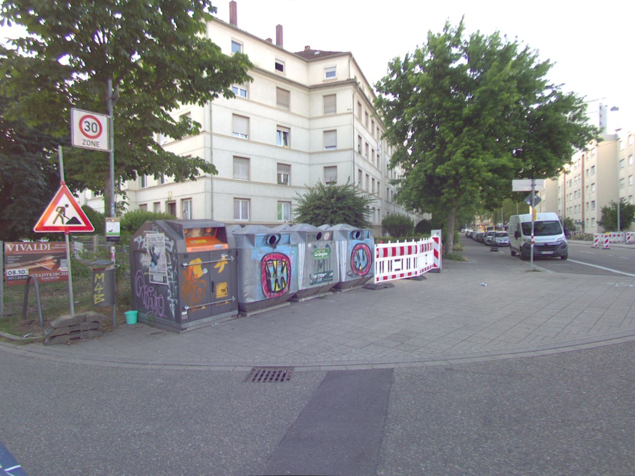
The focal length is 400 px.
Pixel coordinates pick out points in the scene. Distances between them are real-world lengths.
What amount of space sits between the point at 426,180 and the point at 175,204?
61.7 feet

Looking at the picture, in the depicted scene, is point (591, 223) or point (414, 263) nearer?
point (414, 263)

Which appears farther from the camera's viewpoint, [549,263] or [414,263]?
[549,263]

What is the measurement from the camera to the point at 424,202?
1958cm

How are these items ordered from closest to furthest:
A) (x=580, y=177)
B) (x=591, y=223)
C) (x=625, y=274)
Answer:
(x=625, y=274) → (x=591, y=223) → (x=580, y=177)

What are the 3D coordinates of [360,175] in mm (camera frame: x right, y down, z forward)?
(3946, -5679, 37222)

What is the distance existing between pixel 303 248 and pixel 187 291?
2790mm

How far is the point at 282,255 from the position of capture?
7628 mm

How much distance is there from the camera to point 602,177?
6434 cm

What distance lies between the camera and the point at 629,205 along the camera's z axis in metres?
50.4

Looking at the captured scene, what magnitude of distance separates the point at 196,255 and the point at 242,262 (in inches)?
35.8

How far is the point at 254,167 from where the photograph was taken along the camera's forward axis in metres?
30.0

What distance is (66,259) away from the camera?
329 inches

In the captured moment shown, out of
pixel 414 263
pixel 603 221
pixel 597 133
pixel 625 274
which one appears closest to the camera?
pixel 414 263

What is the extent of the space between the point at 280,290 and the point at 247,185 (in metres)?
22.8

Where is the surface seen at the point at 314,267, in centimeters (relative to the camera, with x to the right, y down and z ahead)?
(-6, 61, 857)

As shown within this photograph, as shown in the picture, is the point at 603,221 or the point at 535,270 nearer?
the point at 535,270

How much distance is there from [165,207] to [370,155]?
21.6m

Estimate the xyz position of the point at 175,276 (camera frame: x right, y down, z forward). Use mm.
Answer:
(-2256, 595, 6149)

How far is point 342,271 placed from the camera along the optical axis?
369 inches

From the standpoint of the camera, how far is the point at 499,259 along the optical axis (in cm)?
2169

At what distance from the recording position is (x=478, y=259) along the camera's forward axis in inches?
868

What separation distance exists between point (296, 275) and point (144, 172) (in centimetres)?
467
